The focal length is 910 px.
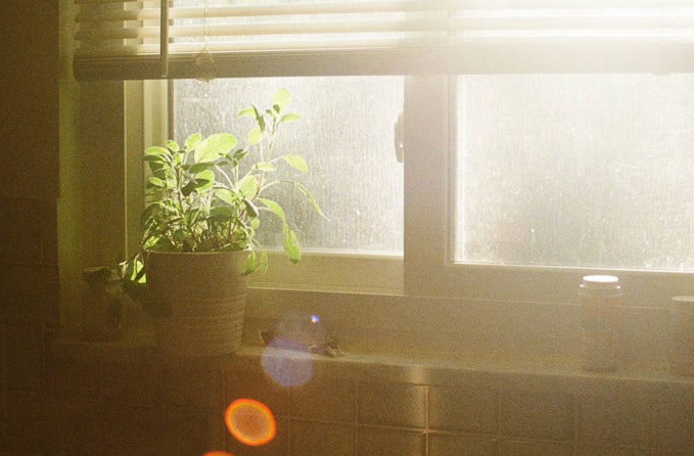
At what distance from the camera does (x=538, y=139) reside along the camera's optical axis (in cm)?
152

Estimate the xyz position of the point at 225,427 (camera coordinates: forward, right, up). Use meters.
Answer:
(1.54, -0.21, -0.34)

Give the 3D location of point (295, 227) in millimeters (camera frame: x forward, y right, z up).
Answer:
(1672, -94, 1)

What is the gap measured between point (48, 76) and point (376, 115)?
585mm

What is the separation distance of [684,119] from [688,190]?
0.11 metres

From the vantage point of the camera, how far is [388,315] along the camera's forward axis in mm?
1553

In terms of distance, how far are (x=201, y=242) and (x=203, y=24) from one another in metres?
0.38

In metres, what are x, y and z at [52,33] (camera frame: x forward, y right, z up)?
(1.62, -0.52, 0.34)

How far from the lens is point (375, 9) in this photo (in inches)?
57.6

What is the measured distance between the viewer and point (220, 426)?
5.07 feet

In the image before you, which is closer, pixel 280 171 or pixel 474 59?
pixel 474 59

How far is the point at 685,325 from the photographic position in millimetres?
1328

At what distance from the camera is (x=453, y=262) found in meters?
1.55

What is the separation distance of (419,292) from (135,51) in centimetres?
65

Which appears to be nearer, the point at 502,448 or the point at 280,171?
the point at 502,448

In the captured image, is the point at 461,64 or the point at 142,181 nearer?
the point at 461,64

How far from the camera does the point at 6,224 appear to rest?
165 cm

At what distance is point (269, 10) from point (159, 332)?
563mm

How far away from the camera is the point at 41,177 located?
1.62 metres

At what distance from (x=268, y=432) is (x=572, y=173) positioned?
26.2 inches

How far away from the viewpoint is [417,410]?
1.45m
